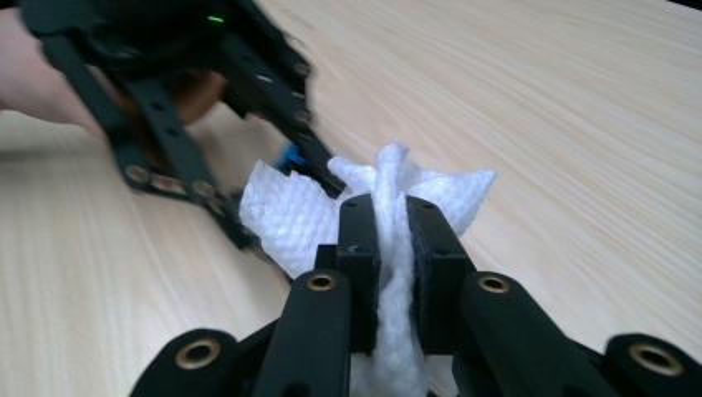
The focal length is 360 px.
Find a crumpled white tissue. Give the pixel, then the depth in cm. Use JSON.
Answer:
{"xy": [285, 217], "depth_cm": 11.6}

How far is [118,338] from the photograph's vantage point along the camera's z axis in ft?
0.551

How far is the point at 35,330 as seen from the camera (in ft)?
0.566

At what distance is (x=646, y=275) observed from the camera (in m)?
0.177

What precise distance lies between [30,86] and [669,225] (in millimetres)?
320

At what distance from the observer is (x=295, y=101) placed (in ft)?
0.511

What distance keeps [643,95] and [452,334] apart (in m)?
0.299

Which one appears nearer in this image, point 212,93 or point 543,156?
point 212,93

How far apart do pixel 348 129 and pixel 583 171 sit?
154 millimetres

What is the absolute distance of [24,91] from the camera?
158mm

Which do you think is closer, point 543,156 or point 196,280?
point 196,280

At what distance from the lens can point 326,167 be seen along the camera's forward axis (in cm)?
15.7

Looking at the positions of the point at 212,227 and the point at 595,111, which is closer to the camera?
the point at 212,227

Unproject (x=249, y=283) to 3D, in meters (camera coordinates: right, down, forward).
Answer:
(-0.052, 0.044, 0.184)

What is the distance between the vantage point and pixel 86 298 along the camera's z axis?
0.597 ft

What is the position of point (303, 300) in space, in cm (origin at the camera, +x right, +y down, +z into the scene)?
(-0.8, 1.8, 6.3)

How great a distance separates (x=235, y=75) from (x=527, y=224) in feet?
0.551

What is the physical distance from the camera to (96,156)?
0.251 meters
